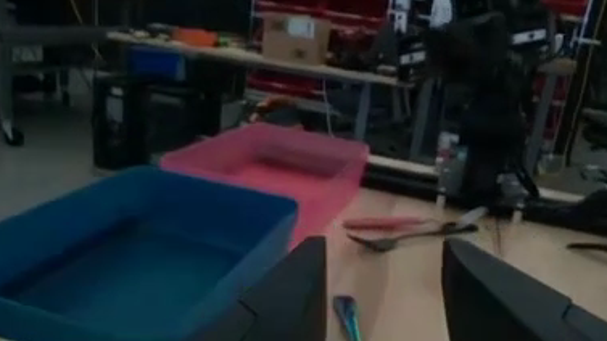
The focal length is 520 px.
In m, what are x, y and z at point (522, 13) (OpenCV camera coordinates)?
(0.238, -0.171, 0.548)

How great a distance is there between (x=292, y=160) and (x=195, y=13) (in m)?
3.660

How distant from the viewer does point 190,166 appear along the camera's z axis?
645mm

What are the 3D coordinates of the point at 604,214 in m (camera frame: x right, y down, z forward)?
(0.428, 0.063, 0.703)

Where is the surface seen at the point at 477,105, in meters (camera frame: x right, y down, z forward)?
(0.236, -0.088, 0.689)

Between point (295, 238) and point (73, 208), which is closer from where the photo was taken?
point (73, 208)

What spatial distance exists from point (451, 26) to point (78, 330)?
426 mm

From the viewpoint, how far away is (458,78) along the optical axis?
586mm

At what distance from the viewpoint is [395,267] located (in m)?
0.538

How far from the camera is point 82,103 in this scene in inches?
174.68

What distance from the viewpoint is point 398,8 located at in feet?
8.408

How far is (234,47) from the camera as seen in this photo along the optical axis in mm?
3122

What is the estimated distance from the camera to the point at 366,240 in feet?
1.907

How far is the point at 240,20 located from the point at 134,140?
1.513m

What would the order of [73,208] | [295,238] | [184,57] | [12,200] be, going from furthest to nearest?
[184,57], [12,200], [295,238], [73,208]

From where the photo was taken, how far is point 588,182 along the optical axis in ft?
10.447

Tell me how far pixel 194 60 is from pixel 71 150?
3.222 feet

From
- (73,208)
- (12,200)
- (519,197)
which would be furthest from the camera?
(12,200)

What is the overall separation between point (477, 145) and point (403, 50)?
19.2cm

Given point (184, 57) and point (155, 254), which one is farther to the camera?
point (184, 57)

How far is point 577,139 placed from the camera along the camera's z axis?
11.141ft

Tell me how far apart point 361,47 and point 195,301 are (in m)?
2.614

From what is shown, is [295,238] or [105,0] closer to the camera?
[295,238]
